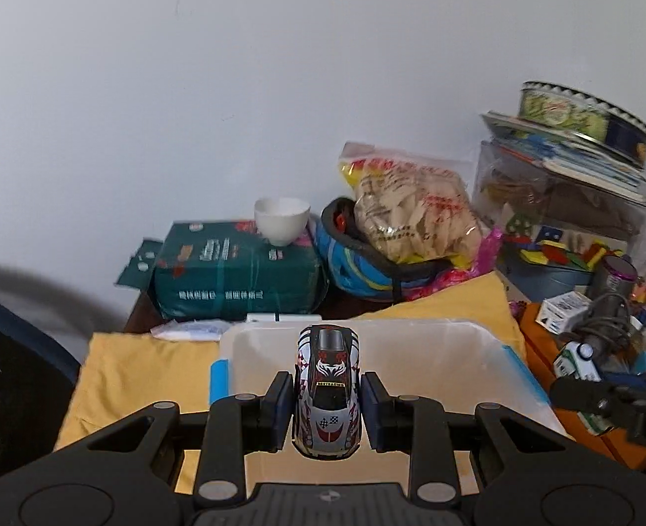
Is the camera more than 200 cm away from the surface at (x=202, y=200)? Yes or no?
=> No.
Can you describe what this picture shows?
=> A black gripper holds a toy car over a white plastic bin on a yellow cloth, with a green package, a white bowl, a bag and other clutter behind it against a pale wall.
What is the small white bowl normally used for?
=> Holding food or drink
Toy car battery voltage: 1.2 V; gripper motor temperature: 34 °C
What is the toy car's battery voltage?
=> 1.2 V
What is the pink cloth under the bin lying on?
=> The cloth is yellow, not pink; it seems to lie on a table.
